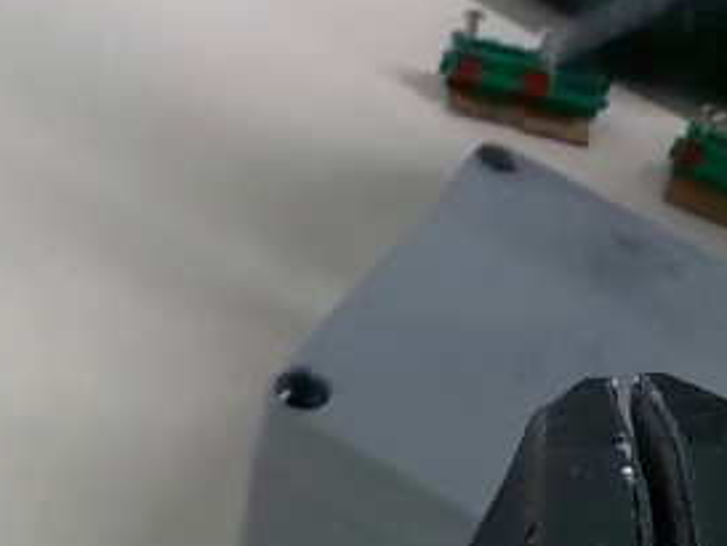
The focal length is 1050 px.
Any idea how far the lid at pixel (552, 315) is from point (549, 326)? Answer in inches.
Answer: 0.1 in
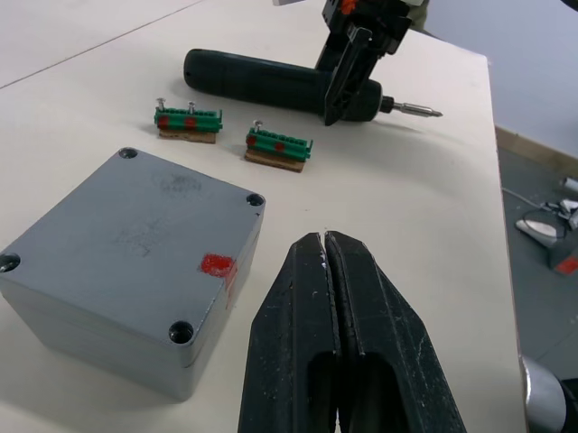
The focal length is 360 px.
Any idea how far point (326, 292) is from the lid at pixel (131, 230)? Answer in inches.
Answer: 3.8 in
